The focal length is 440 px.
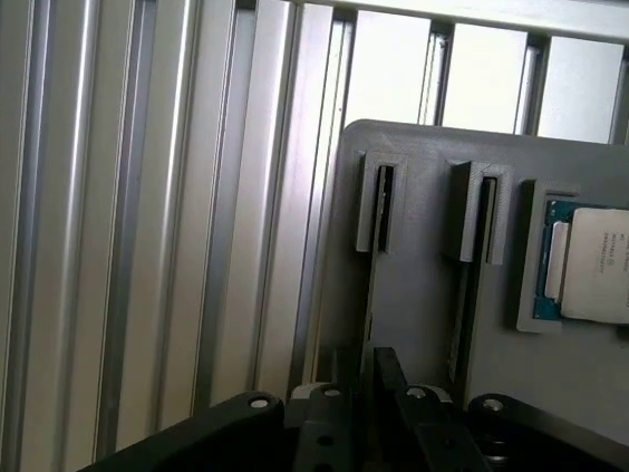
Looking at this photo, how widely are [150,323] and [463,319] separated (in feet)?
0.414

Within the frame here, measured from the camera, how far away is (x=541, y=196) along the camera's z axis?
0.522ft

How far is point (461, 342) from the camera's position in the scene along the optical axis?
164 mm

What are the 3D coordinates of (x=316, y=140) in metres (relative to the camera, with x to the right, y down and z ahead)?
(0.001, -0.039, 0.179)

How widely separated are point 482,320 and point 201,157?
0.132 metres

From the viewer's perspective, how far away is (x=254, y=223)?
182 millimetres

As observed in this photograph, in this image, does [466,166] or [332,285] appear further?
[332,285]

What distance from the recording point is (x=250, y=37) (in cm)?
18.0

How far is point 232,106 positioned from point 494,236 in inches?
4.49

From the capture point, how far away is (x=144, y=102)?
182mm

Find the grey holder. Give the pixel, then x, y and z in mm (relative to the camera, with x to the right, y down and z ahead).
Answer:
[418, 296], at (42, 24, 174)

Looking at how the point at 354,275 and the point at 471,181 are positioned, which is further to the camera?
the point at 354,275

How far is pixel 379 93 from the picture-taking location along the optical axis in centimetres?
17.7

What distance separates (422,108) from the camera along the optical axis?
0.178 metres

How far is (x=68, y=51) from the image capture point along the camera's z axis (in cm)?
17.9

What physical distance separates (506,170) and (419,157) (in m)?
0.036

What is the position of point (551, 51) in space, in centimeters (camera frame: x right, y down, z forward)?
(9.7, -7.5, 17.4)

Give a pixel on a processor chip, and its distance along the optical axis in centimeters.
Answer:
(612,267), 15.8 centimeters

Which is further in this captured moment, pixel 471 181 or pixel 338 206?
pixel 338 206

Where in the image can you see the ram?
(368, 309)
